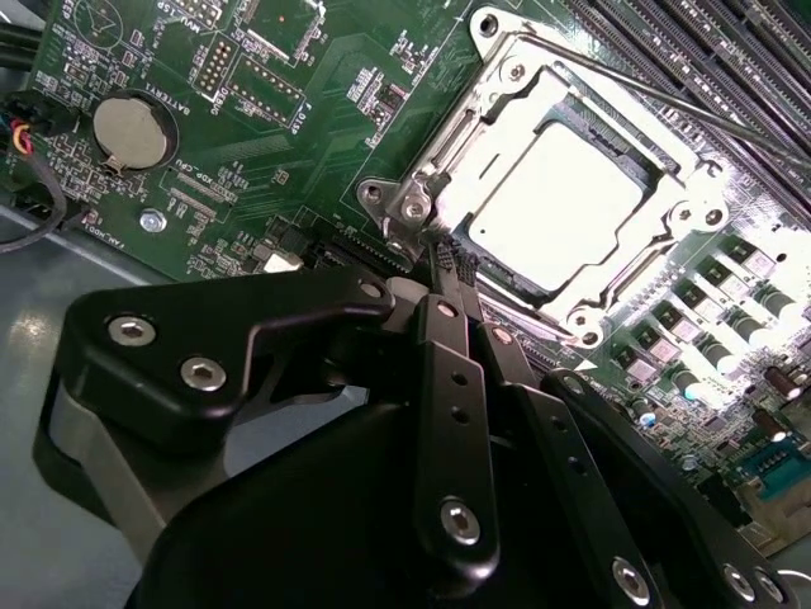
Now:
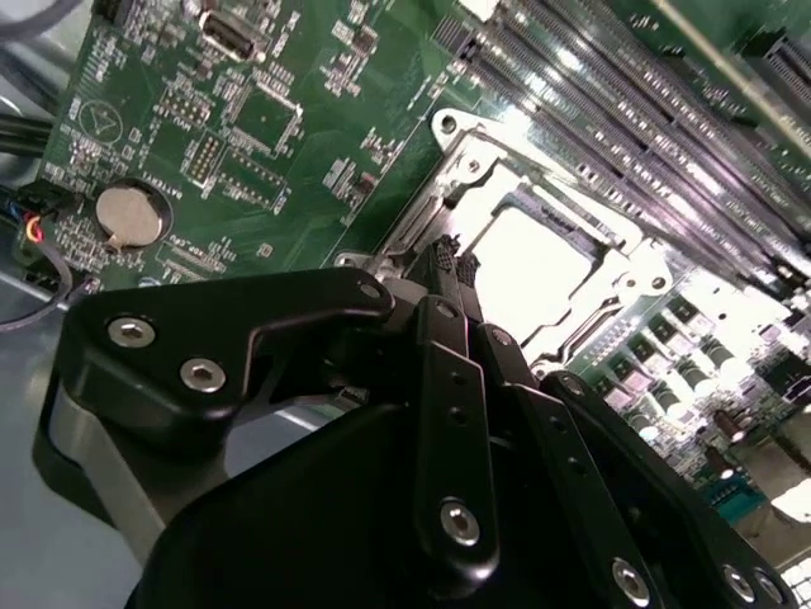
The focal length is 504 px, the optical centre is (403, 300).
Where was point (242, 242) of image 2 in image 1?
[256, 167]
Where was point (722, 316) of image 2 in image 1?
[782, 257]
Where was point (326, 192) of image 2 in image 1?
[350, 107]
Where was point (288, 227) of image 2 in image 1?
[307, 150]
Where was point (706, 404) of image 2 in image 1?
[757, 359]
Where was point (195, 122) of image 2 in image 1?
[205, 22]
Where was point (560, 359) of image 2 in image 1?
[603, 305]
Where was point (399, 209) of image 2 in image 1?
[432, 127]
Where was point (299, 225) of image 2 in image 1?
[319, 146]
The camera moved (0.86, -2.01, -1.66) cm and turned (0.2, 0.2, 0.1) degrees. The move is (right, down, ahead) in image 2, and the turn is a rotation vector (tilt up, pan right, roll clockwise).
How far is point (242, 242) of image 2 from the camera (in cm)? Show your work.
Same point in image 1: (256, 167)
Lens distortion: small
Without the rotation = (256, 167) rotated by (-0.2, -0.2, -0.1) degrees = (254, 169)
Shift in y = 169 - 242 = -73 px
Pixels from centre = 169 - 300 = -131 px
Depth = (focal length × move down - pixels from centre × move ahead) / shift = (504 × (-2.01) - (-131) × (-1.66)) / (-73) = (-1013.04 - 217.46) / (-73) = -1230.5 / (-73) = 16.9 cm
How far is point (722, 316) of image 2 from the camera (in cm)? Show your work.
Same point in image 1: (782, 257)
Lens distortion: small
Without the rotation = (782, 257) rotated by (-0.2, -0.2, -0.1) degrees = (779, 258)
Shift in y = 258 - 316 = -58 px
Pixels from centre = 258 - 300 = -42 px
Depth = (focal length × move down - pixels from centre × move ahead) / shift = (504 × (-2.01) - (-42) × (-1.66)) / (-58) = (-1013.04 - 69.72) / (-58) = -1082.76 / (-58) = 18.7 cm
